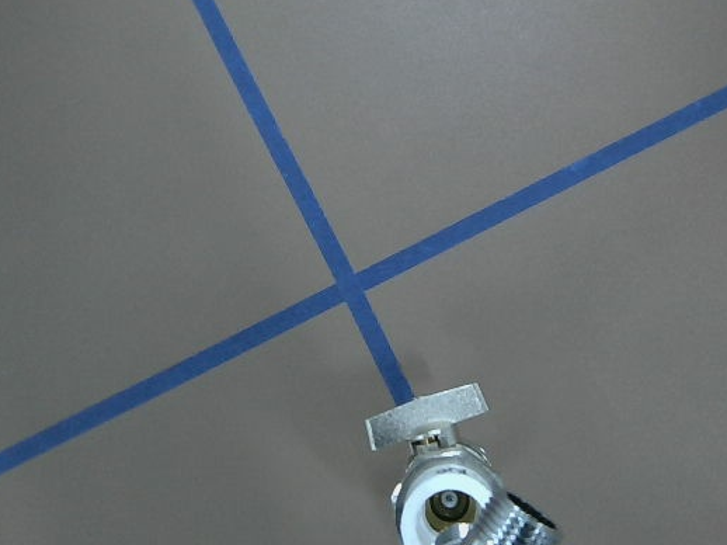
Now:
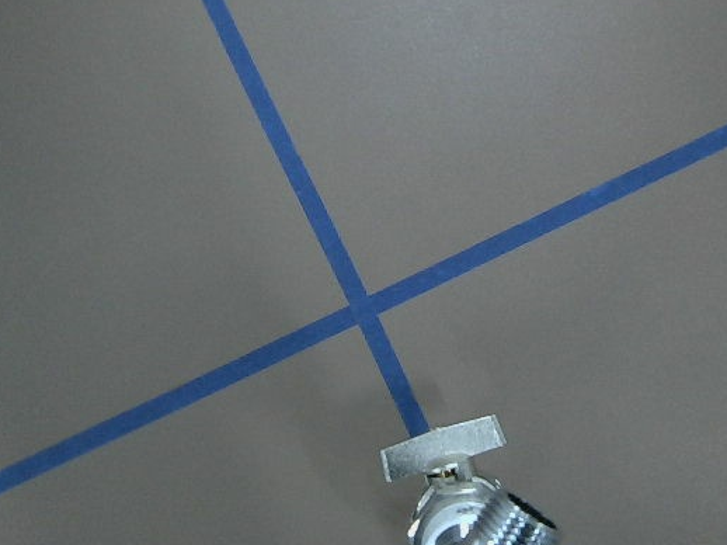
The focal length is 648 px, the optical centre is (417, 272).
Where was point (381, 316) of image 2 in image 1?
[367, 293]
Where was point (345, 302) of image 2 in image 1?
[332, 280]
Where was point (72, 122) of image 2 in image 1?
[62, 112]
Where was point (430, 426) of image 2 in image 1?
[414, 395]
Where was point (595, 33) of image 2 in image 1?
[573, 10]
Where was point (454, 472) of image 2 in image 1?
[436, 438]
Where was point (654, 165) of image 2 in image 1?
[634, 138]
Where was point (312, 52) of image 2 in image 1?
[295, 37]
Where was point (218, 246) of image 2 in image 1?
[207, 228]
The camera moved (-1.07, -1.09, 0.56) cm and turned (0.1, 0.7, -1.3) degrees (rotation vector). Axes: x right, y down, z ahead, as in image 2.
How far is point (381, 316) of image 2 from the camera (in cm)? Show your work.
Same point in image 1: (367, 293)
Lens distortion: small
With the camera's turn undone = (367, 293) rotated by (-0.1, -0.7, 1.3) degrees = (359, 293)
Parallax in y = 293 - 316 = -23 px
Pixels from centre = 293 - 272 = 21 px
Depth = (focal length * move down - pixels from centre * move ahead) / parallax = (648 * (-1.09) - 21 * 0.56) / (-23) = (-706.32 - 11.76) / (-23) = -718.08 / (-23) = 31.2 cm
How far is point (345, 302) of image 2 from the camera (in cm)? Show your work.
Same point in image 1: (332, 280)
Lens distortion: small
With the camera's turn undone = (332, 280) rotated by (-0.1, -0.7, 1.3) degrees = (324, 279)
Parallax in y = 279 - 302 = -23 px
Pixels from centre = 279 - 272 = 7 px
Depth = (focal length * move down - pixels from centre * move ahead) / parallax = (648 * (-1.09) - 7 * 0.56) / (-23) = (-706.32 - 3.92) / (-23) = -710.24 / (-23) = 30.9 cm
